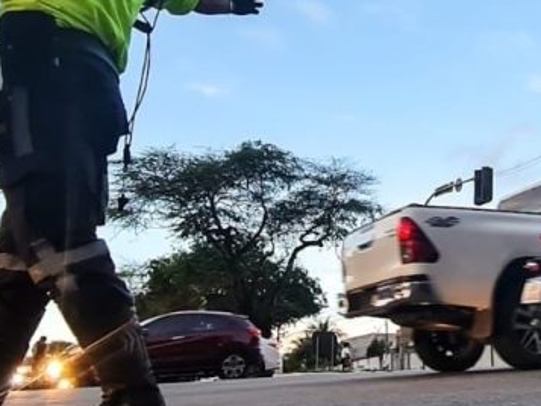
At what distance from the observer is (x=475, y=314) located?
753 cm

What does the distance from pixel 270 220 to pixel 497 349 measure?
29255 millimetres

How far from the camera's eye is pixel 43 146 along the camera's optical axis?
94.8 inches

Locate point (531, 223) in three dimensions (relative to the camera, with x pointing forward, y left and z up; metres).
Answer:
(7.96, -2.14, -0.16)

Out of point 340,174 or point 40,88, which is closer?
point 40,88

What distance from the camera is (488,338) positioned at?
299 inches

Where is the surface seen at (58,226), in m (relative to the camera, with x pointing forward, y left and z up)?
(2.39, 0.54, -0.06)

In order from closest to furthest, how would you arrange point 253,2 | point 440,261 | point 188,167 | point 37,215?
1. point 37,215
2. point 253,2
3. point 440,261
4. point 188,167

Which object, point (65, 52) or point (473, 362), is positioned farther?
point (473, 362)

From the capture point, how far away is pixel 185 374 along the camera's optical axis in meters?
16.9

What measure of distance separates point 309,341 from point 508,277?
40.6 metres

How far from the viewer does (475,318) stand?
24.8ft

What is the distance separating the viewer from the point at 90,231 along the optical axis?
243 cm

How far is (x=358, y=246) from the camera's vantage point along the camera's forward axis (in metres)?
8.20

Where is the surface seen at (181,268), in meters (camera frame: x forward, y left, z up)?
(37.23, 3.54, -2.58)

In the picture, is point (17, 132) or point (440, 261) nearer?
point (17, 132)

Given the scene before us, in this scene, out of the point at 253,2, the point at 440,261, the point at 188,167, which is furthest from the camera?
the point at 188,167

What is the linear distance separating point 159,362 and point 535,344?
32.1 ft

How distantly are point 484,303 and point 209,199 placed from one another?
95.9 feet

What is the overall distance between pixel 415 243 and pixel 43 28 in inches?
208

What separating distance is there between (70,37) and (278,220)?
34.4 meters

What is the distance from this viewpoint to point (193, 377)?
56.2 feet

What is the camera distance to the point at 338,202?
3729 centimetres
